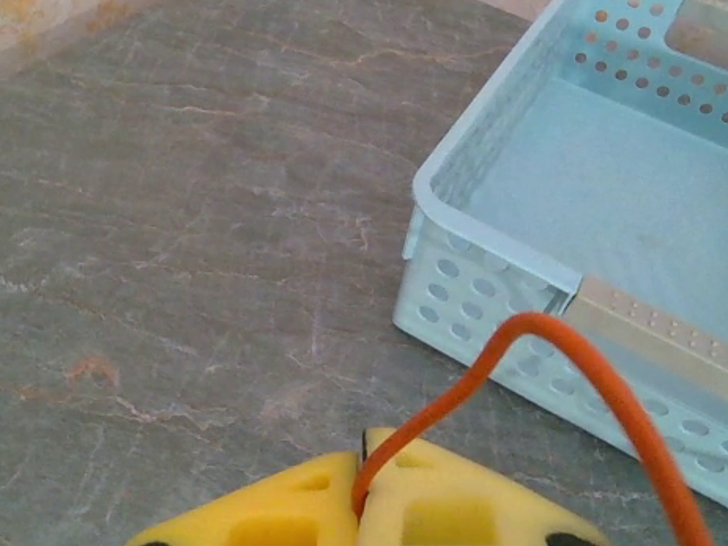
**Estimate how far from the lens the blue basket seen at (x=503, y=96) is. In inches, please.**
11.3 inches

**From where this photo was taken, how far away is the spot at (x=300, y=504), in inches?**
2.9 inches

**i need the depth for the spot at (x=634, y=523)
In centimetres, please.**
24.1 centimetres

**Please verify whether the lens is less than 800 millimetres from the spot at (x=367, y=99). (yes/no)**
yes

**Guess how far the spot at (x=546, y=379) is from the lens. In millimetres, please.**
246 millimetres

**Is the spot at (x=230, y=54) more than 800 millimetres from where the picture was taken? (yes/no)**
no

